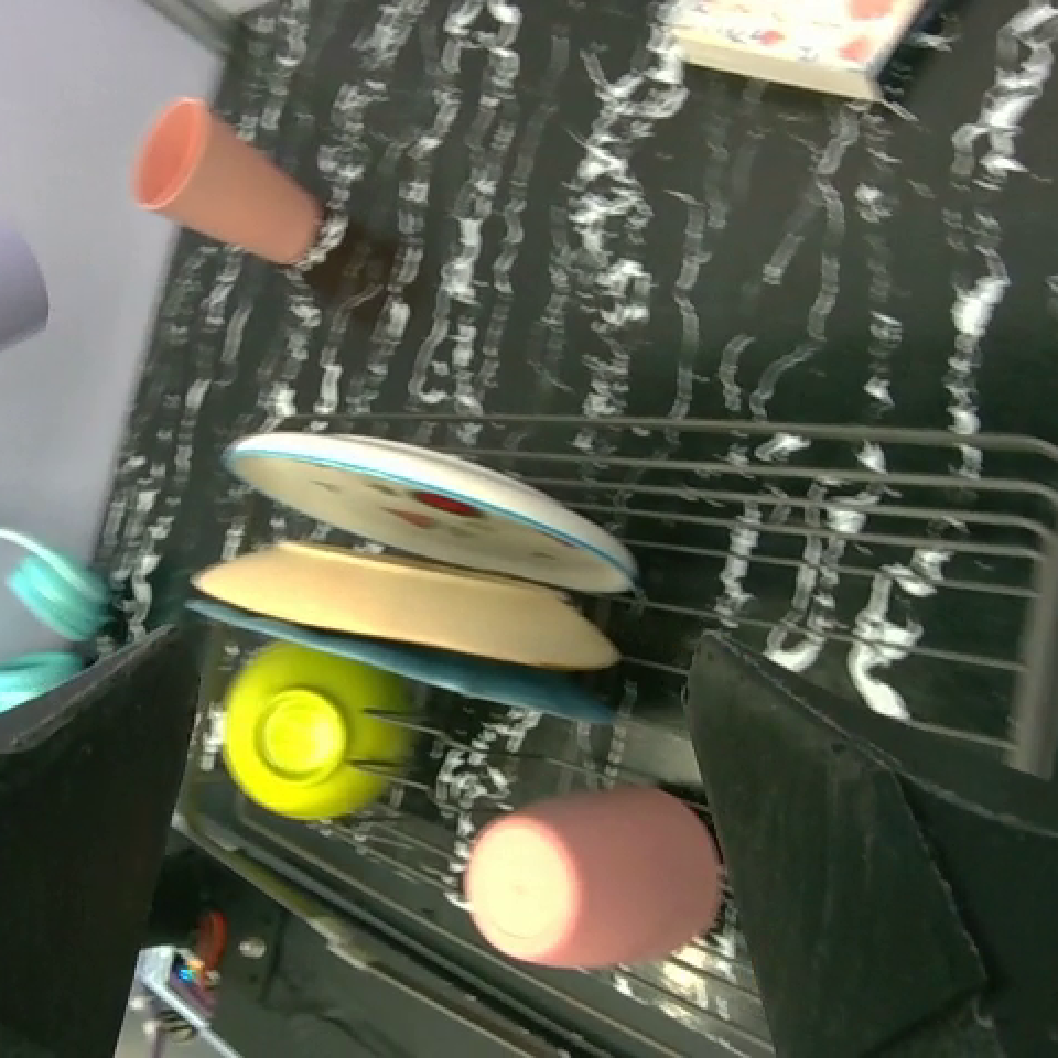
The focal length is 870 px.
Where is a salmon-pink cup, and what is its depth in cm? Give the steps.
Position in the image: (602, 876)
Edges: (581, 795), (604, 963)
Size in the image = sqrt((604 - 581)^2 + (963 - 795)^2) = 170 px
Actual size ≈ 6.4 cm
Depth = focal length * actual size / size in the image = 870 * 6.4 / 170 = 32.8 cm
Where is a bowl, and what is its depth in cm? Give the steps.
Position in the image: (298, 726)
Edges: (226, 712), (404, 762)
Size in the image = sqrt((404 - 226)^2 + (762 - 712)^2) = 185 px
Actual size ≈ 10.4 cm
Depth = focal length * actual size / size in the image = 870 * 10.4 / 185 = 48.9 cm
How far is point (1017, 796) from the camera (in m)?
0.078
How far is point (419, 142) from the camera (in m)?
0.653
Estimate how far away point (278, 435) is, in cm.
36.2
